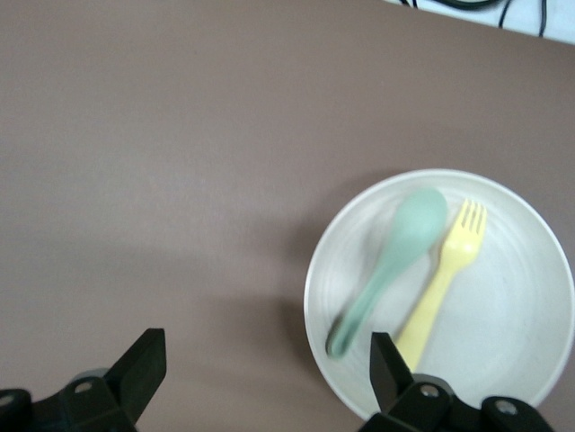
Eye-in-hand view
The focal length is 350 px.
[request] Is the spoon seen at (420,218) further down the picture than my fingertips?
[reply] no
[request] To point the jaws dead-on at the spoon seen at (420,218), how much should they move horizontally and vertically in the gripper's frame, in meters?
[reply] 0.11 m to the right / 0.05 m up
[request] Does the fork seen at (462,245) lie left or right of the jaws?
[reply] right
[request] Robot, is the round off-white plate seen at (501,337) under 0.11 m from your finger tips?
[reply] no
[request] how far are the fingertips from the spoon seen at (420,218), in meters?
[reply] 0.16 m
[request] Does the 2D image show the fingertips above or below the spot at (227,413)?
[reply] above
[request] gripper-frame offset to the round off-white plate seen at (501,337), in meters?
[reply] 0.18 m to the right / 0.04 m down / 0.11 m forward
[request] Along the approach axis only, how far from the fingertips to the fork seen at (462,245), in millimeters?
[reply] 105 mm
